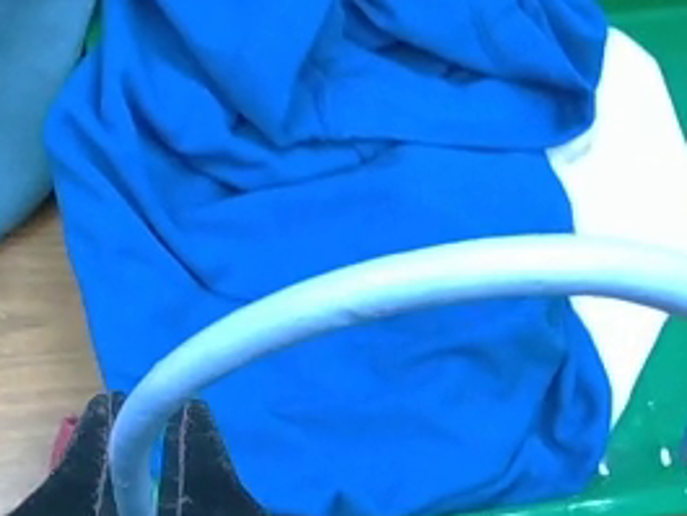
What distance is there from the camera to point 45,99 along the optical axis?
39.5cm

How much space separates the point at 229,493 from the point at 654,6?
456 millimetres

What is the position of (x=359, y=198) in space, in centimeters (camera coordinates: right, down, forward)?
(0.5, -2.3, 40.4)

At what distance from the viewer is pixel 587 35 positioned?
0.451 m

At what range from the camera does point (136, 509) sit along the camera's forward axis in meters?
0.100

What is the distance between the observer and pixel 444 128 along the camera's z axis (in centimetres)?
43.3

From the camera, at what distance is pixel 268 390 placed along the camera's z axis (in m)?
0.371

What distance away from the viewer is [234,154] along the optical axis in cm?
39.3

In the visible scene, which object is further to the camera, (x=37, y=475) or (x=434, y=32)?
(x=434, y=32)

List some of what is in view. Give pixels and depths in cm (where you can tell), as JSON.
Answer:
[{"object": "hanger", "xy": [449, 270]}, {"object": "garment", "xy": [346, 133], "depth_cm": 41.3}]

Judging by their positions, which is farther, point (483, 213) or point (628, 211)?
point (628, 211)

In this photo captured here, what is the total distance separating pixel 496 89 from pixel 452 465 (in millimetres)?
170

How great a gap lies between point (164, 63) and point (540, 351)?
0.180 meters

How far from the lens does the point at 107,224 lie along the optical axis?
0.357 m

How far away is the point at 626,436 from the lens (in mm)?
435

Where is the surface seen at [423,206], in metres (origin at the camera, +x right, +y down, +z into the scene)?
(0.030, -0.020, 0.406)

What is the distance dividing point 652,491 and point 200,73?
22.2cm

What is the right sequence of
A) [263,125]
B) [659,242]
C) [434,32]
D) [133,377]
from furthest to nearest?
[659,242], [434,32], [263,125], [133,377]
